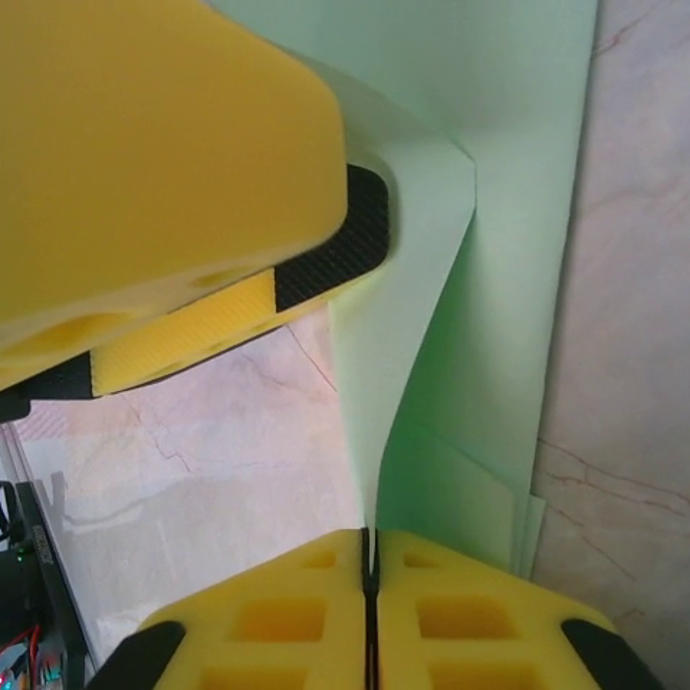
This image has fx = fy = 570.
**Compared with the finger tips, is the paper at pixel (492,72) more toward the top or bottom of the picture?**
Top

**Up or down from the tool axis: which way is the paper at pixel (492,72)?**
Up

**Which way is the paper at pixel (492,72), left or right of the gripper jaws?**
Right

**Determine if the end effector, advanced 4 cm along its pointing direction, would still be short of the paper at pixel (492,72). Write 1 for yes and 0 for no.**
0

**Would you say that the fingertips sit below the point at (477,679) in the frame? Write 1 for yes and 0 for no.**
0

